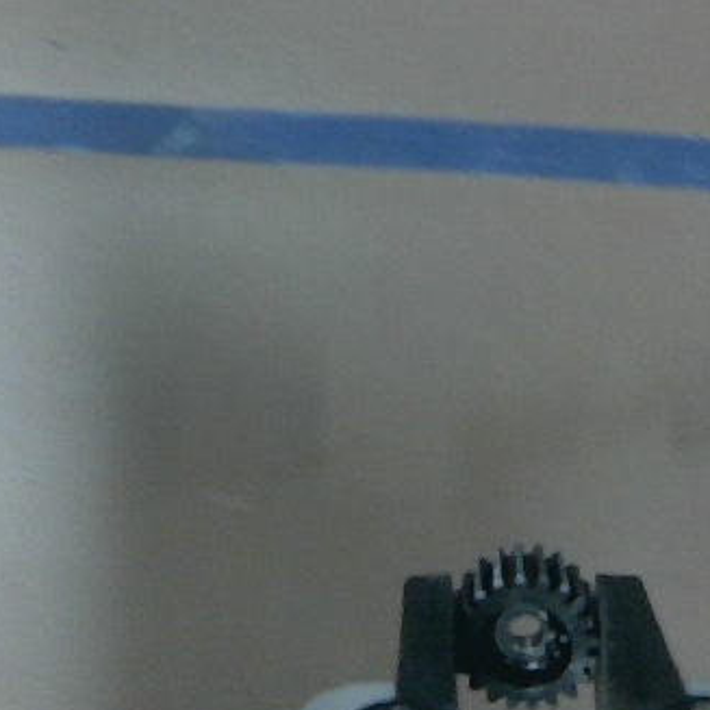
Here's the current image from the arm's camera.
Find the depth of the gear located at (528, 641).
14.0 centimeters.
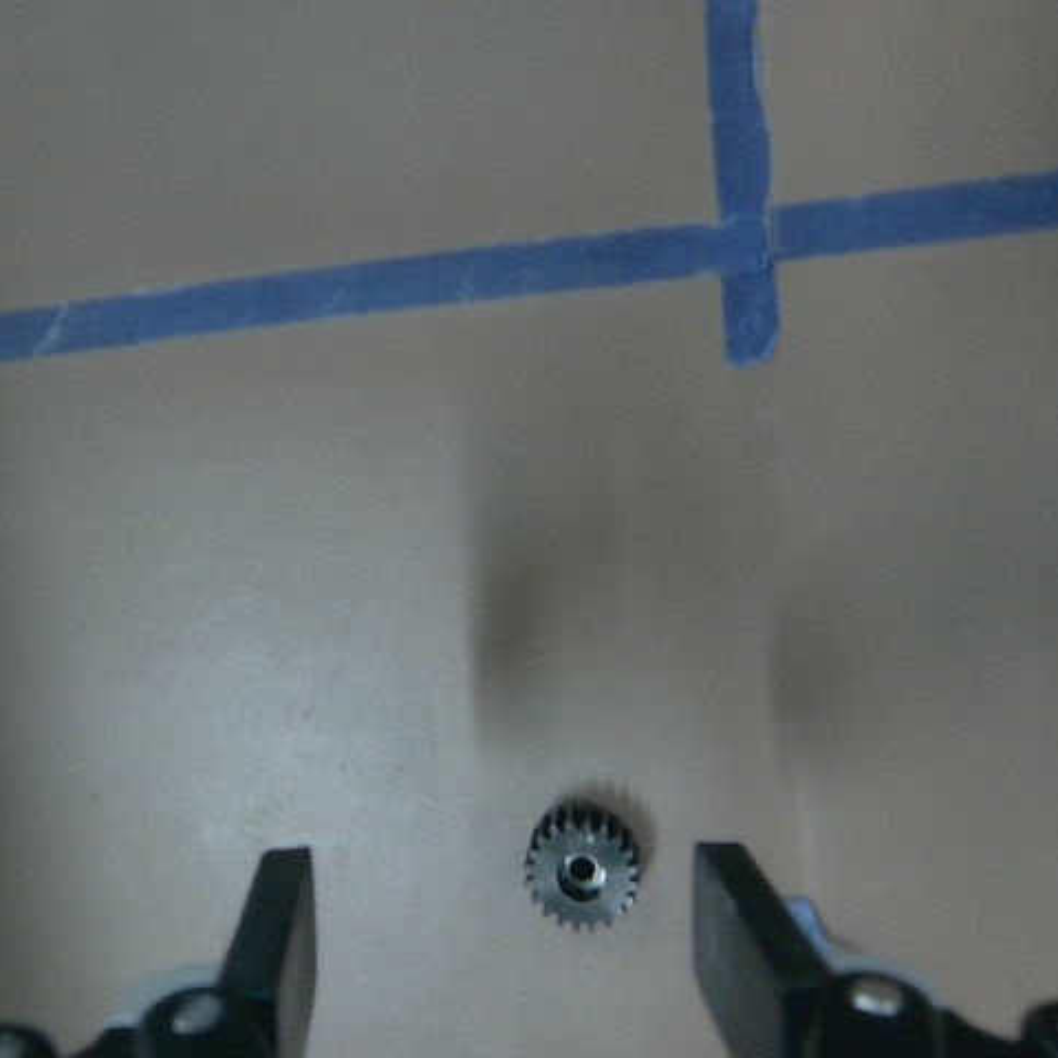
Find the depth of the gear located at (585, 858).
20.1 centimeters.
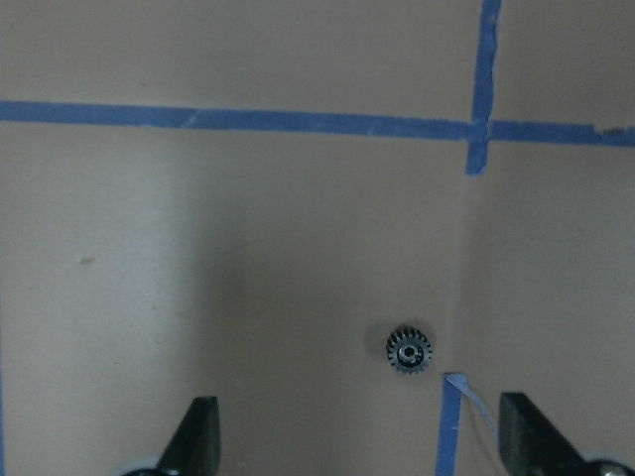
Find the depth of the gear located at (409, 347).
23.2 centimeters.
